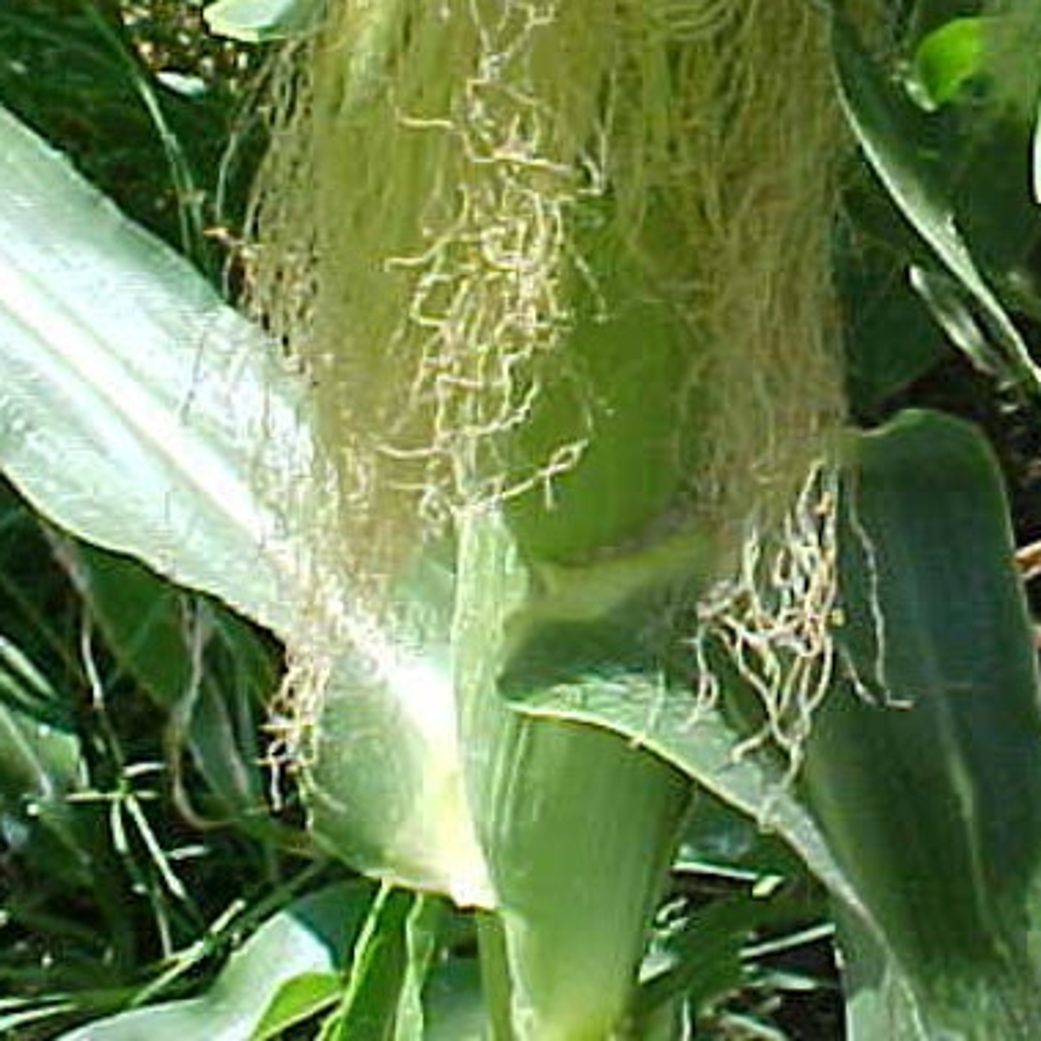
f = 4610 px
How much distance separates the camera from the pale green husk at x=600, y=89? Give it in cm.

91.6 centimetres

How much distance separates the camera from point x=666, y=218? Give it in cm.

93.6 centimetres

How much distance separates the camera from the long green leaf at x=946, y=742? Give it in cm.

99.4 centimetres

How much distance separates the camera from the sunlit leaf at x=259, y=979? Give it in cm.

122.3 centimetres

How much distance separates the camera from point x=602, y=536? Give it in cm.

98.3 centimetres

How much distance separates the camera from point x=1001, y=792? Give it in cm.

98.7 centimetres

